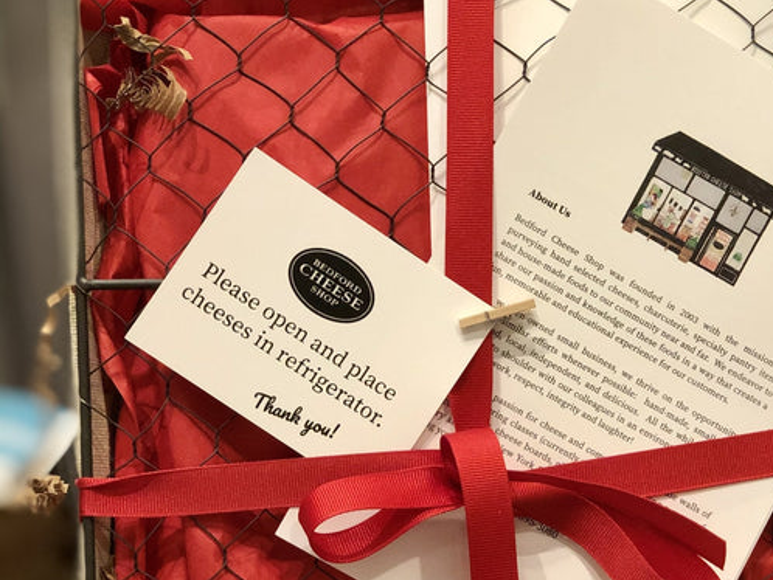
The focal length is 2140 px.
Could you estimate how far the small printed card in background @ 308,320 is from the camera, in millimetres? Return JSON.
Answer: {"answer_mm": 719}
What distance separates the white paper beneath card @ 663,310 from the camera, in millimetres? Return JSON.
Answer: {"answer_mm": 723}
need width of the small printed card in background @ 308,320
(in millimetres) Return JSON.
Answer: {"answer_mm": 100}
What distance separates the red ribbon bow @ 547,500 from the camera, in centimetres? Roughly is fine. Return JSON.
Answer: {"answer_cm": 71}
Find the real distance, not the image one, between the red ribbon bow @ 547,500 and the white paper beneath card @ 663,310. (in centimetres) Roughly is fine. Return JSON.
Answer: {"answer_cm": 7}
